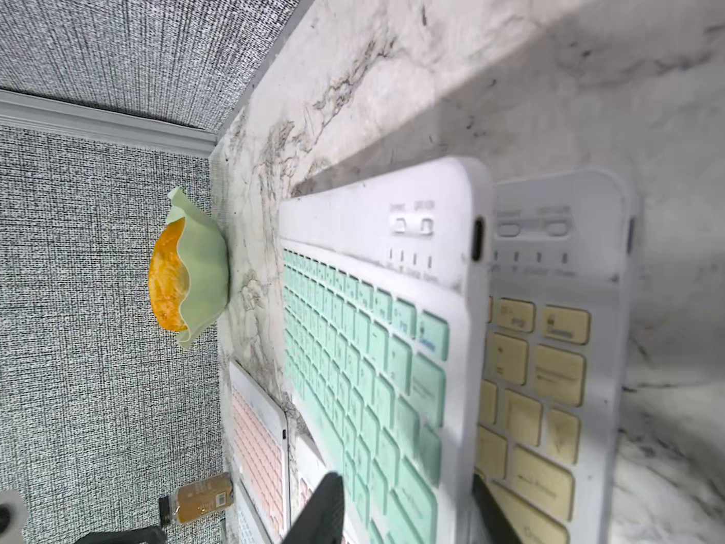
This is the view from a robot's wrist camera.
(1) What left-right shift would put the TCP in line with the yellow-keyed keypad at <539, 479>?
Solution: Right by 4.5 cm.
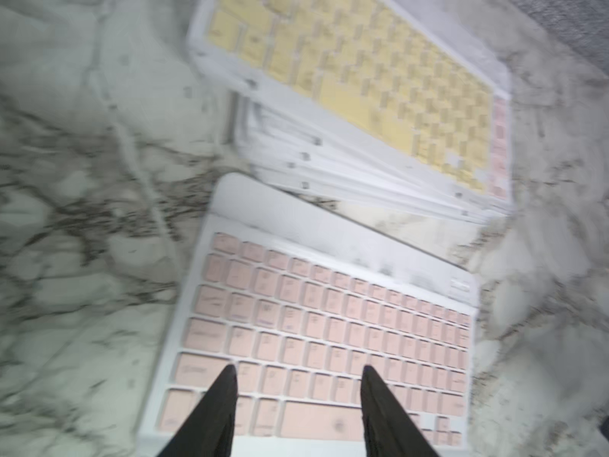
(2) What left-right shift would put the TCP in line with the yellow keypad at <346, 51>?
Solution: Right by 3.2 cm.
